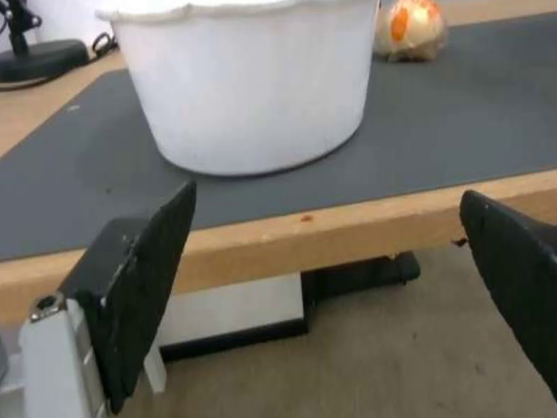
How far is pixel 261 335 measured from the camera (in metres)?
1.183

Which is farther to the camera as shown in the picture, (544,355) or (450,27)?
(450,27)

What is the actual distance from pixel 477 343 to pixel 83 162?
116.2 centimetres

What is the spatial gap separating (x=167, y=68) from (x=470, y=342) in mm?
1163

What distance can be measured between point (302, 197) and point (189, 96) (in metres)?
0.088

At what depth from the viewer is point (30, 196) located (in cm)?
27.6

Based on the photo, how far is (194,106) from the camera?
227mm

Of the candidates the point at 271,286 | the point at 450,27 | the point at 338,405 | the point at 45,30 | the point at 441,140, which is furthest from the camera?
the point at 271,286

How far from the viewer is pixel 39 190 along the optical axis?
0.927 ft

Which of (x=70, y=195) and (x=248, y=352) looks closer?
(x=70, y=195)

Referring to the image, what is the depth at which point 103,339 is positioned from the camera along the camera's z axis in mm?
79

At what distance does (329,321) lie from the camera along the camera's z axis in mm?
1206

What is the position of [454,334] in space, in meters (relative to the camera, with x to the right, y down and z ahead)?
(0.581, 0.311, 1.101)

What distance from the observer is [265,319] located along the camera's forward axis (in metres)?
1.193

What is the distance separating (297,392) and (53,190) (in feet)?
2.922

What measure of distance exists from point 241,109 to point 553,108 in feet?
0.900

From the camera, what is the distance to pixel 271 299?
116.8 cm

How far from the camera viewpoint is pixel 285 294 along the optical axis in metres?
1.166

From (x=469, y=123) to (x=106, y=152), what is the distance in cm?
32.2

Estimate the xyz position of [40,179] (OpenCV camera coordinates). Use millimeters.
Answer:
(-198, -18, 298)

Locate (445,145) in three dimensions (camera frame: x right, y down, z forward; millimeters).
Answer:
(131, -38, 261)

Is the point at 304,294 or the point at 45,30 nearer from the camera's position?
the point at 45,30

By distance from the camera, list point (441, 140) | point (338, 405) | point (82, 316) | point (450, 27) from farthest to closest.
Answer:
point (338, 405)
point (450, 27)
point (441, 140)
point (82, 316)
